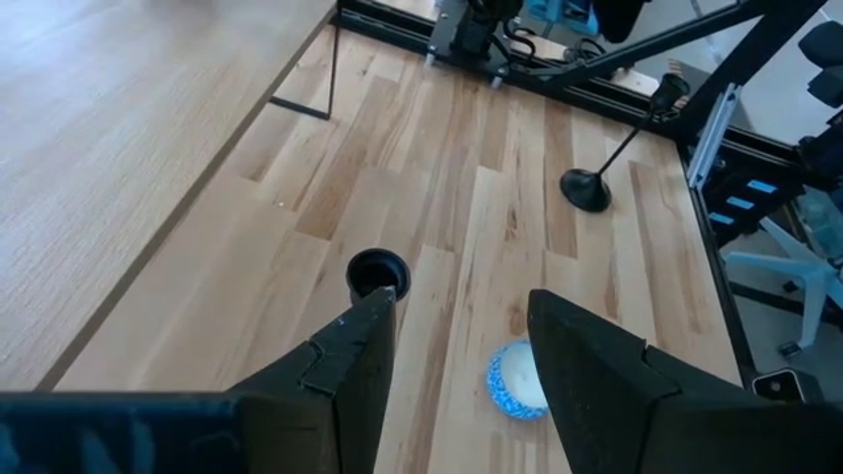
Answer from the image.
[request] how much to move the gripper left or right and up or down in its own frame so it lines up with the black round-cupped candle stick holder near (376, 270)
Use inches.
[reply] left 1.4 inches, down 1.4 inches
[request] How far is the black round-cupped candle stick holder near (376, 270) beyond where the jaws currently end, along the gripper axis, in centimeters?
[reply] about 10.8 centimeters
